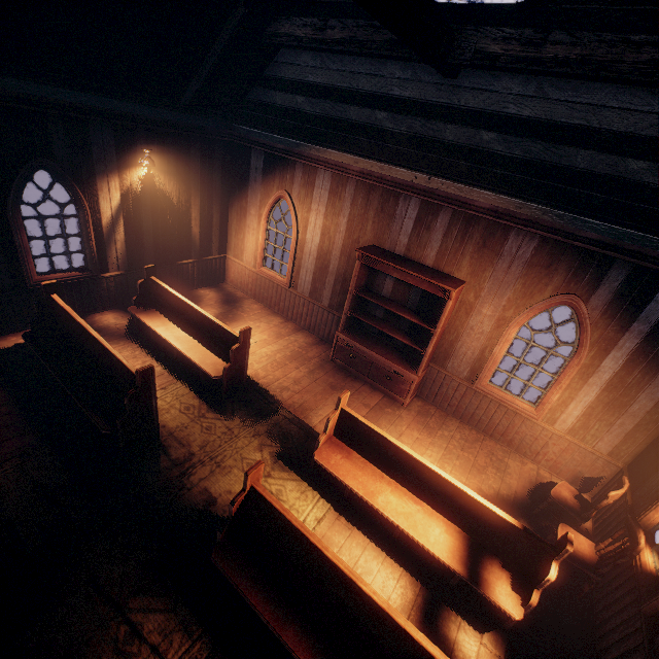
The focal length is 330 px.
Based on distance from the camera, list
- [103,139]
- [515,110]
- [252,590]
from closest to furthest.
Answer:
1. [252,590]
2. [515,110]
3. [103,139]

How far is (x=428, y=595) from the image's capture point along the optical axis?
12.9 ft

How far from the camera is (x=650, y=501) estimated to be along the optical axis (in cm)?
432

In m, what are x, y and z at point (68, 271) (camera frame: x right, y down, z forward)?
(-5.17, -1.15, 6.52)

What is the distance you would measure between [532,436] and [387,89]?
262 inches

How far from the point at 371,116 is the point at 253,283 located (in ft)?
16.3

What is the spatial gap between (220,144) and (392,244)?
16.2 ft

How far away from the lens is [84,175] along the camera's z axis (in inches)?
238

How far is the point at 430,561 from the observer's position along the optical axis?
14.0 feet

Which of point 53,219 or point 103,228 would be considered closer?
point 103,228

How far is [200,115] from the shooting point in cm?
712

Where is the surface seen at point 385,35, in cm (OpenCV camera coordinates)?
(84, -442, 495)

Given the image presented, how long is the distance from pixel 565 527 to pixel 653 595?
110 centimetres

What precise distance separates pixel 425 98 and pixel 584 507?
6.78m

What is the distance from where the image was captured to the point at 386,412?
6.49 meters

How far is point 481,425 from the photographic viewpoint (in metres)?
6.49

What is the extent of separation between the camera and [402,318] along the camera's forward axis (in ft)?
22.4

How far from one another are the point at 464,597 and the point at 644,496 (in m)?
2.86

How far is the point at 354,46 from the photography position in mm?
5254

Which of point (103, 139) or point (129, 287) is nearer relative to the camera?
point (103, 139)

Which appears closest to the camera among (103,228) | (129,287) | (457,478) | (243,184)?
(457,478)

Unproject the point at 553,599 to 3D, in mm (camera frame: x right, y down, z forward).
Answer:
(2833, 3419, 4168)

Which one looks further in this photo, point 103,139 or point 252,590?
point 103,139
